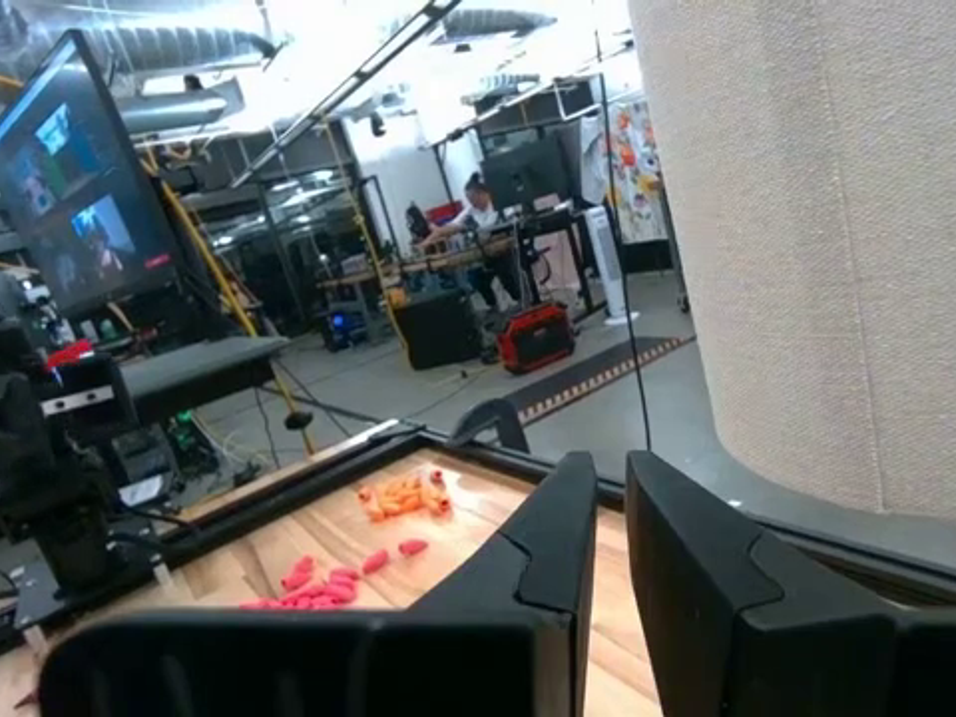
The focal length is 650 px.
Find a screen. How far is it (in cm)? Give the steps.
Position in the image: (78, 192)
Endpoints: (25, 87), (121, 295)
Size in pixels = sqrt((121 - 25)**2 + (295 - 87)**2) = 229 px
Physical size ~ 36.4 cm
Depth = focal length * physical size / size in pixels = 650 * 36.4 / 229 = 103.3 cm
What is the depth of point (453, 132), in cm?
485.6
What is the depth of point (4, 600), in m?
0.672
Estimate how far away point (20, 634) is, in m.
0.582
